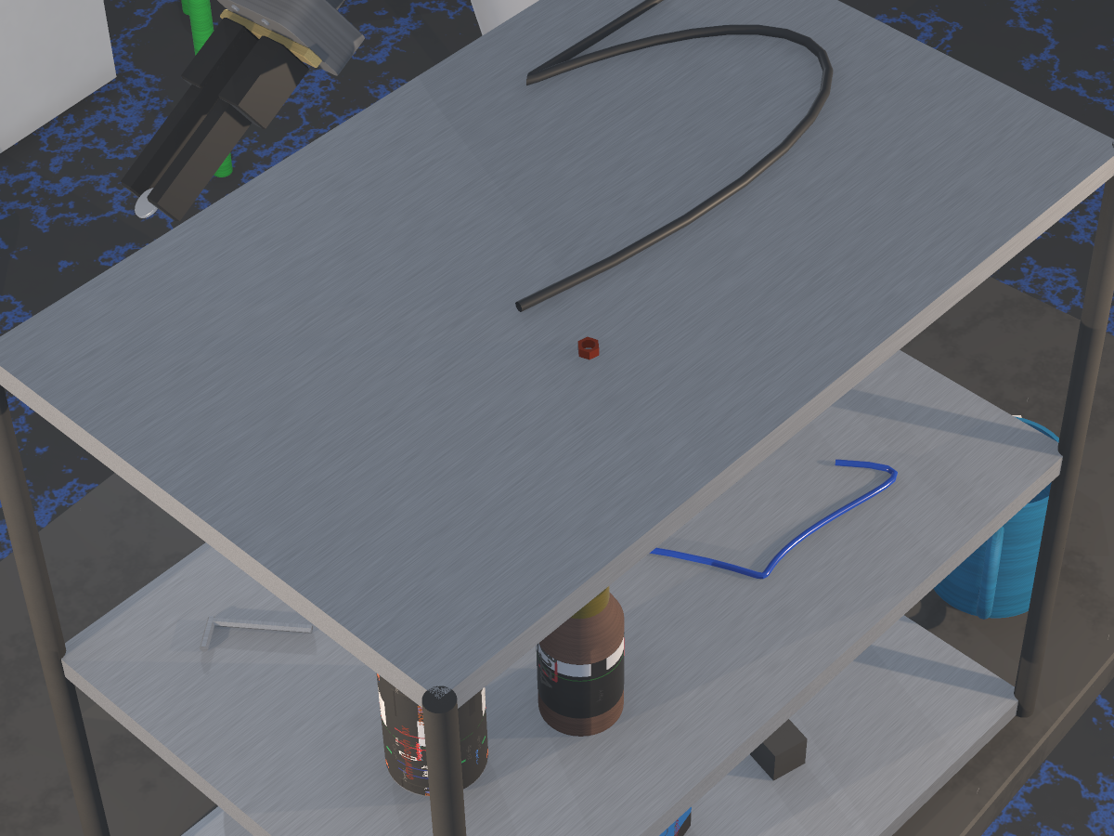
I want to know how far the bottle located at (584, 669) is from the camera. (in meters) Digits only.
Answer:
1.26
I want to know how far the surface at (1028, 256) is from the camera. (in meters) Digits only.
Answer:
3.22
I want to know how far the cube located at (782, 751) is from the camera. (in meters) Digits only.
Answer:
1.54
